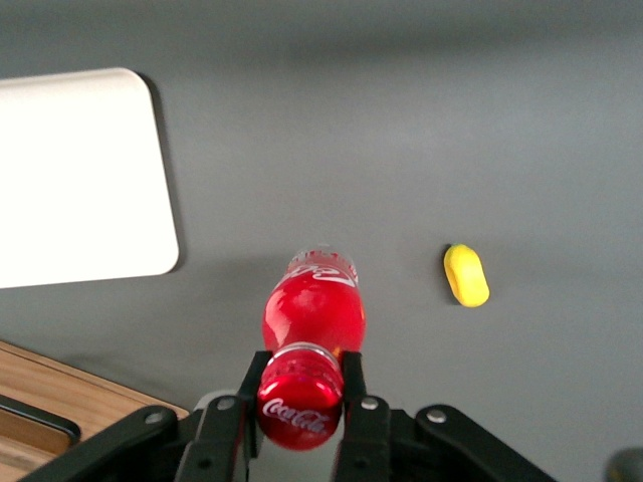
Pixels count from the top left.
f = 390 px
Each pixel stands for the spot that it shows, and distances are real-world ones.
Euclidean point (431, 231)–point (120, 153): 42.6 centimetres
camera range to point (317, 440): 11.8 centimetres
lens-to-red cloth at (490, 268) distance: no red cloth in view
